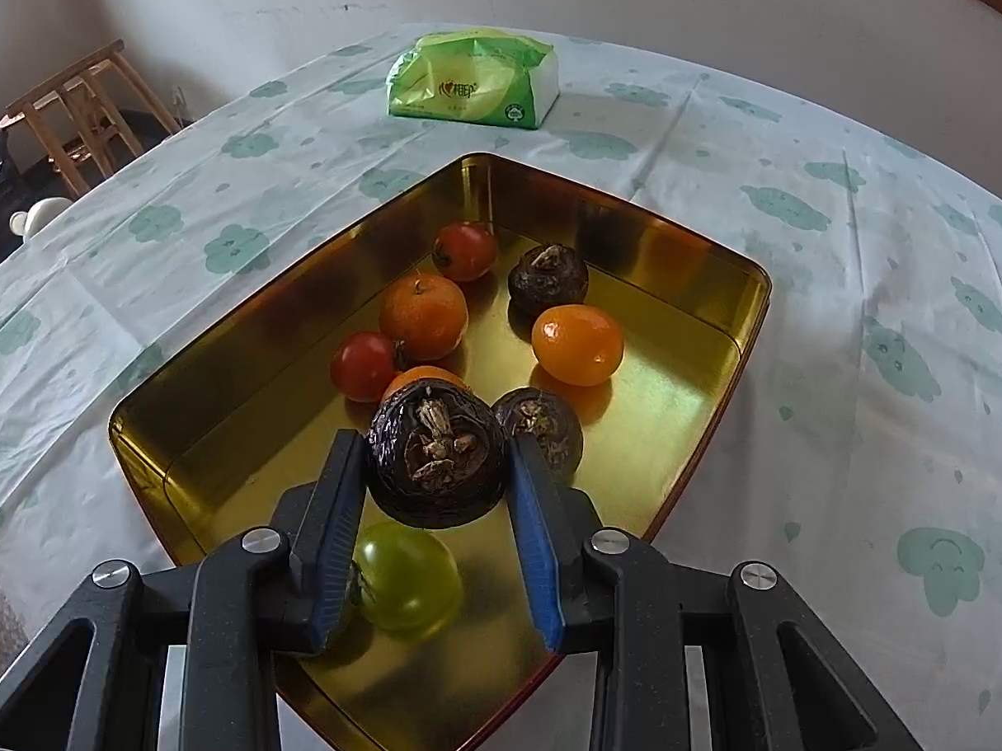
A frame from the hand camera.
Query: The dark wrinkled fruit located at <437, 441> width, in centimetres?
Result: 3.0 centimeters
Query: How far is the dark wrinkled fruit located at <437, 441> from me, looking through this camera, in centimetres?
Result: 11.0 centimeters
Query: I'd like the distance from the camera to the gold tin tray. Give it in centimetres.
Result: 22.6 centimeters
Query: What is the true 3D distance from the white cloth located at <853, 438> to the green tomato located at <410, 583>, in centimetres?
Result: 21.0 centimeters
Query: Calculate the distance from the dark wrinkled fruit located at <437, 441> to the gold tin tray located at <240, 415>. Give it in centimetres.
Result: 14.9 centimeters
